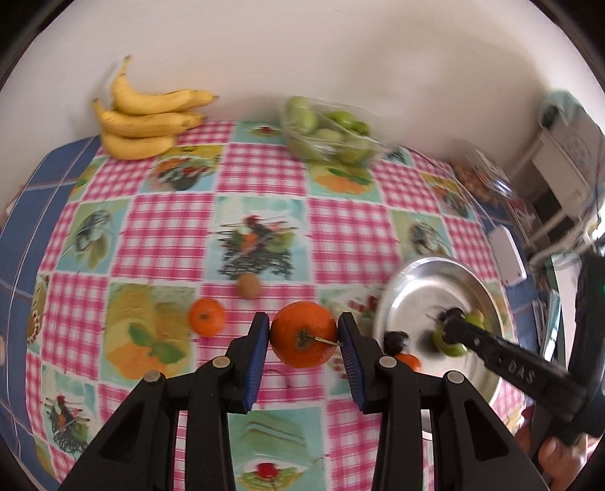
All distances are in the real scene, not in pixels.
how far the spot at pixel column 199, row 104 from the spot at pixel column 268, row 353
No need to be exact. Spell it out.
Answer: four hundred six millimetres
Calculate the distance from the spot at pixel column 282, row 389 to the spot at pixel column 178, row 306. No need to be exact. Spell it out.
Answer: one hundred thirty-five millimetres
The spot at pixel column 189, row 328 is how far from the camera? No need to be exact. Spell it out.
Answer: two hundred eight millimetres
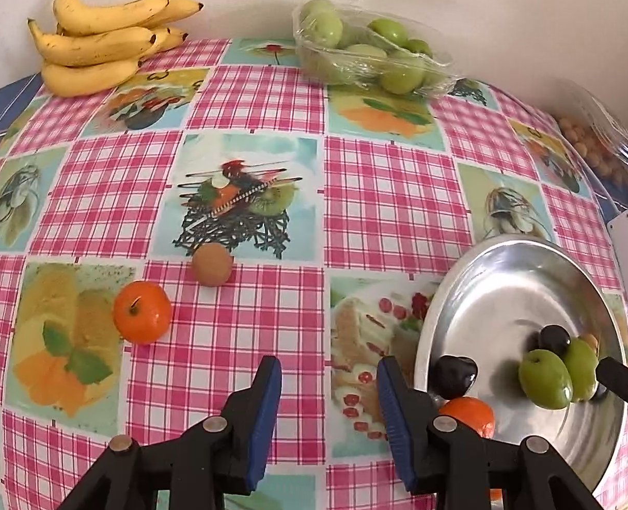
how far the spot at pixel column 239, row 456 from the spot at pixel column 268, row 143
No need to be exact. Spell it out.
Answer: two hundred forty millimetres
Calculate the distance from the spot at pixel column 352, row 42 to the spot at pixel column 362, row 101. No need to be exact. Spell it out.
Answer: seventy-three millimetres
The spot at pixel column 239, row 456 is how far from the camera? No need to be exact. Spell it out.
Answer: sixty-two millimetres
